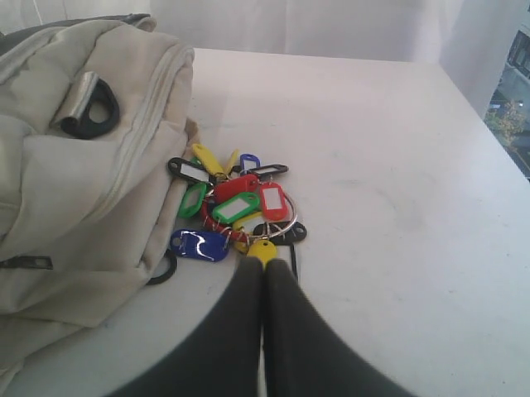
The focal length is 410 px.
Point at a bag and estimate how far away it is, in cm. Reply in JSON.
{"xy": [89, 206], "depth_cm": 20.5}
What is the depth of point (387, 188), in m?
0.41
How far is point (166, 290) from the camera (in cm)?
30.3
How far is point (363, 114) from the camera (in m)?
0.53
